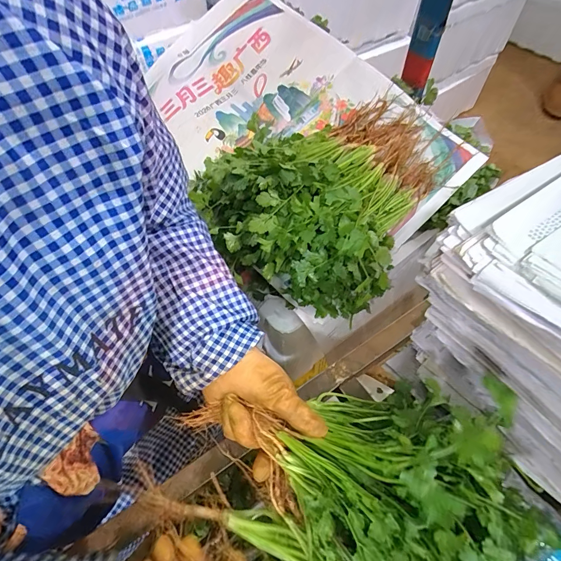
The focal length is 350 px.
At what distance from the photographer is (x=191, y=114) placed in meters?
0.56

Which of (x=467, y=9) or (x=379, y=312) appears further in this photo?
(x=467, y=9)

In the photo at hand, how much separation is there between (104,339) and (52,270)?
0.07m

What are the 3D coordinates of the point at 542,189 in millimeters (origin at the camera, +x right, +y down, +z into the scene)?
(217, -75, 287)

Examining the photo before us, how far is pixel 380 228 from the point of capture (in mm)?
479

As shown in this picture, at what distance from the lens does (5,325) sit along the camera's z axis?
0.17m

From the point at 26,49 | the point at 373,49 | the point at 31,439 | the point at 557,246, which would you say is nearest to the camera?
the point at 26,49

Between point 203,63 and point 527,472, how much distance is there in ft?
2.36

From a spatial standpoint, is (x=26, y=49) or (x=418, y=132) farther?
(x=418, y=132)

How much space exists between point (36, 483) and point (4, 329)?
0.25 metres

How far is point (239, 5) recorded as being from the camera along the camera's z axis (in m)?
0.64

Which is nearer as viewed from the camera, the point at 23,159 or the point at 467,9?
the point at 23,159

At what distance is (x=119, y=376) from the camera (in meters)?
0.27

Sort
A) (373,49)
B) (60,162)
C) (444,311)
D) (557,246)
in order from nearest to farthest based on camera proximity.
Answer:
1. (60,162)
2. (557,246)
3. (444,311)
4. (373,49)

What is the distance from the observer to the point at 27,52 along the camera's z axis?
146mm

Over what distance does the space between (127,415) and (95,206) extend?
274 millimetres

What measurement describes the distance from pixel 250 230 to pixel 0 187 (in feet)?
0.91

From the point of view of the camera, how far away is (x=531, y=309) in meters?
0.23

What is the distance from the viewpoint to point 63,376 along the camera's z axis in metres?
0.22

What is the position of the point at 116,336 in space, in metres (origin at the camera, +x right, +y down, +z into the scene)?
(-0.120, 0.041, 0.251)

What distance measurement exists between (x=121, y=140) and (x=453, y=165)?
1.650 feet

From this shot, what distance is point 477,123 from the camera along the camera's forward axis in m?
0.59

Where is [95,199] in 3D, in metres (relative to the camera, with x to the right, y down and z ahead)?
(-0.103, -0.045, 0.191)
